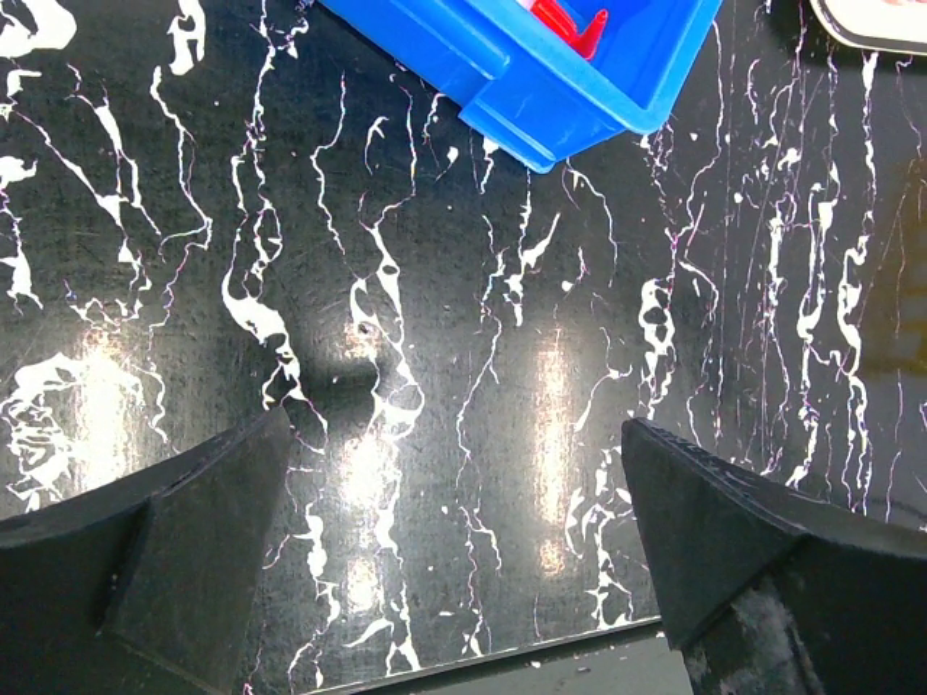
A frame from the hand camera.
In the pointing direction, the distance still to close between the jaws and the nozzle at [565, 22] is 8 in.
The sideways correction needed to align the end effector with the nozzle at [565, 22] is 2 in to the right.
